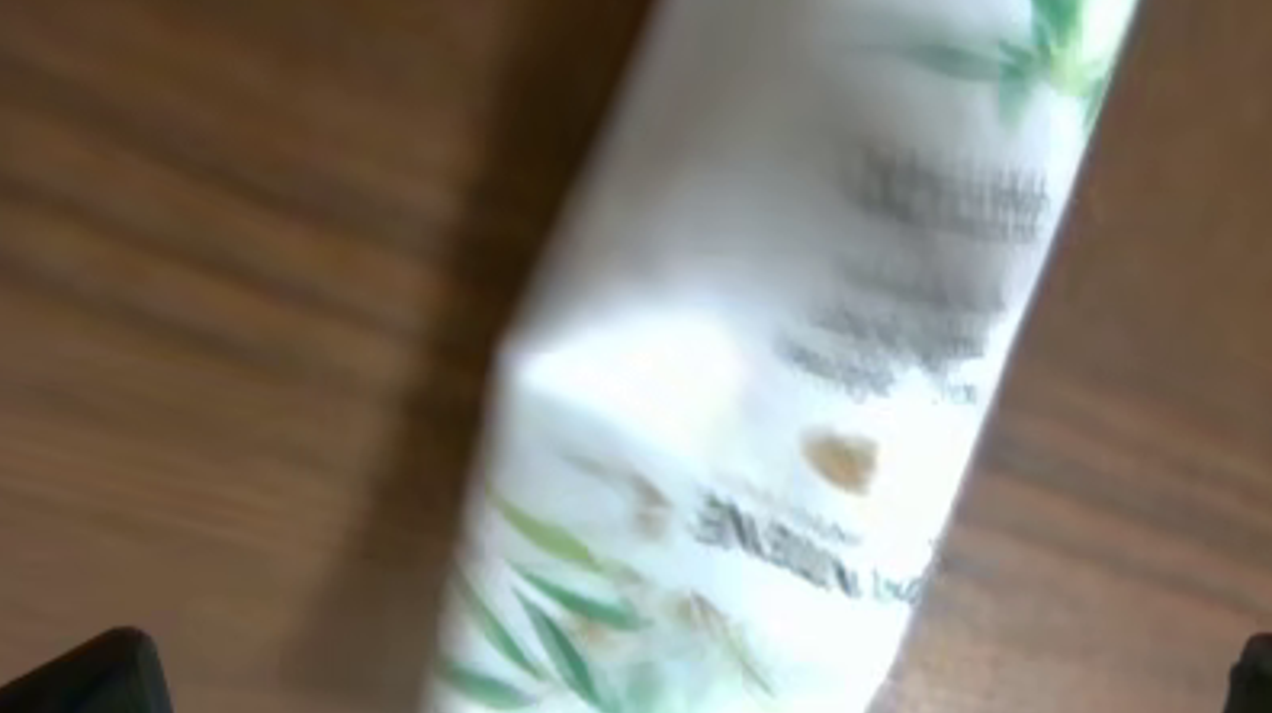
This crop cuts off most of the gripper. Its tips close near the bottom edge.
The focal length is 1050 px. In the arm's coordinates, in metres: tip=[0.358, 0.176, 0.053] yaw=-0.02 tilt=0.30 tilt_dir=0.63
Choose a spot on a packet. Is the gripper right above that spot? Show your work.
Packet: at (750, 364)
Spot straight below the gripper: (609, 520)
Offset right in the picture ≈ 0.017 m
Offset up in the picture ≈ 0.020 m
Picture right, in the arm's axes = (cos(yaw), sin(yaw)) = (cos(-0.02), sin(-0.02)) = (1.000, -0.020)
Picture up, in the arm's axes = (-sin(yaw), cos(yaw)) = (0.020, 1.000)
Move = offset right × picture right + offset up × picture up = 0.017 × (1.000, -0.020) + 0.020 × (0.020, 1.000) = (0.017, 0.020) m
Target = tip + move = (0.358, 0.176) + (0.017, 0.020) = (0.375, 0.196) m
Distance to move = √(0.017² + 0.020²) = 0.026 m
Lined up (within 0.02 m)? 0.026 ≥ 0.02, so no
